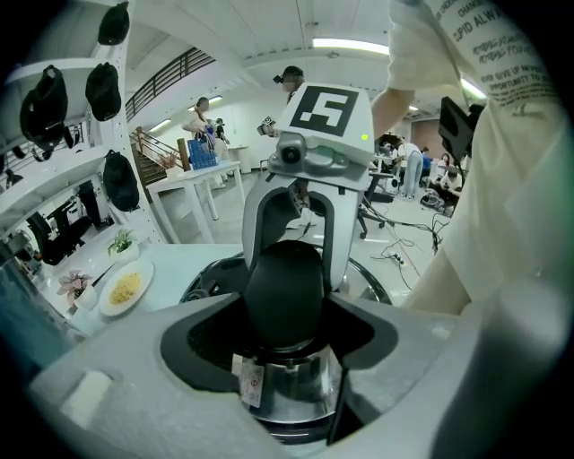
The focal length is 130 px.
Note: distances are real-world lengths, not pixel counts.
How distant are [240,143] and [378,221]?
156.29 inches

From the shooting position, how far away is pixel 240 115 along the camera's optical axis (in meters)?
3.135

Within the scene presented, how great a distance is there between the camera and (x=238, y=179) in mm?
1529

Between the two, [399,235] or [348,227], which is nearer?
[348,227]

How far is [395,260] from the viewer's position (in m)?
0.989

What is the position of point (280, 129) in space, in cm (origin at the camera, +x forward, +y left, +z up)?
(11.1, 0.2, 9.3)

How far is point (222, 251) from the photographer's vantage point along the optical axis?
0.270m

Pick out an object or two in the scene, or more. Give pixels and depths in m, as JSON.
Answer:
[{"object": "rounded handle", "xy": [285, 291], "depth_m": 0.081}]

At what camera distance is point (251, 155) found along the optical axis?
3.645 metres

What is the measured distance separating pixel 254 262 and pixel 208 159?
145.2 centimetres

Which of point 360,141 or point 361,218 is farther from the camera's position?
point 361,218

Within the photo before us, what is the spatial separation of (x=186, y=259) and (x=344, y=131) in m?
0.335

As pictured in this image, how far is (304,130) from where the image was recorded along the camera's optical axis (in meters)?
0.104

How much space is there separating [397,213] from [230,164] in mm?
2391

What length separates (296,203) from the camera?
0.554 ft

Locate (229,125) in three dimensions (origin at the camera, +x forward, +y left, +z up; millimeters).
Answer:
(3277, 1573, 3039)

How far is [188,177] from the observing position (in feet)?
2.762

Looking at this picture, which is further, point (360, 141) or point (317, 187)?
point (317, 187)
